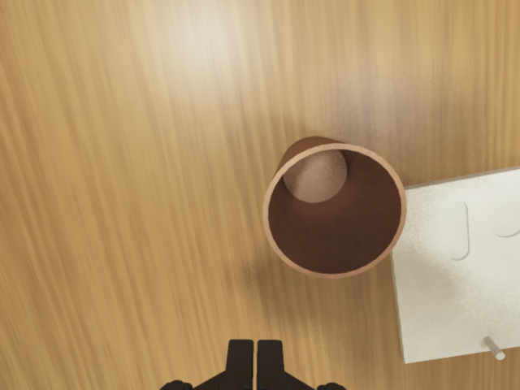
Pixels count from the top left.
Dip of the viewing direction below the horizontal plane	73°
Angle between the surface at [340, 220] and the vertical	7°
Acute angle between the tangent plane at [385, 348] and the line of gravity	90°
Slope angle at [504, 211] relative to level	0°
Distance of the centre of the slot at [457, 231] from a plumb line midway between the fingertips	162 mm
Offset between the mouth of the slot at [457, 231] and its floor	3 mm
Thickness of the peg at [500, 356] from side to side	7 mm
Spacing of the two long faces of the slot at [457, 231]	18 mm
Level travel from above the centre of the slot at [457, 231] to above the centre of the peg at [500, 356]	111 mm
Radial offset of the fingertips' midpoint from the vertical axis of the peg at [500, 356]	240 mm
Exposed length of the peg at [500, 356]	22 mm
